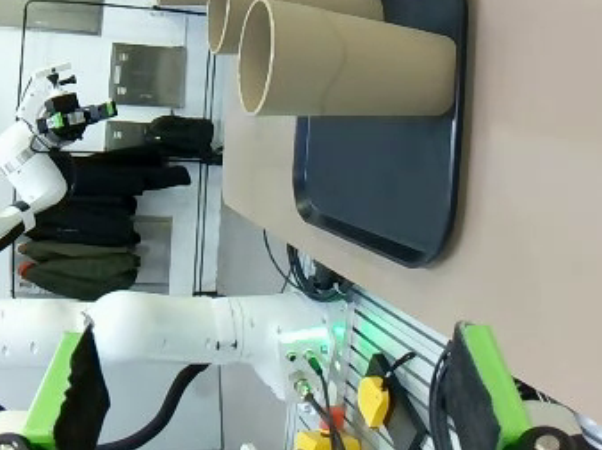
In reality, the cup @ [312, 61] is 7.1 centimeters wide.
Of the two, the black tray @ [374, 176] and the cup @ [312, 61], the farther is the black tray.
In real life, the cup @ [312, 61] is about 16.8 centimeters long.
